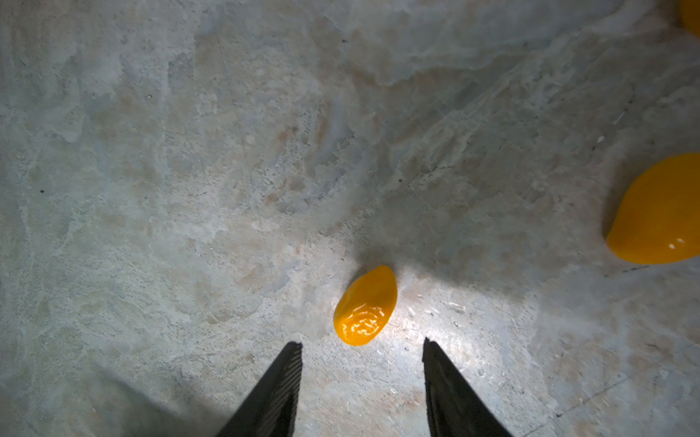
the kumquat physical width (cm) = 2.3
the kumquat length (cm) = 3.8
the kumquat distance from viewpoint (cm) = 11.2
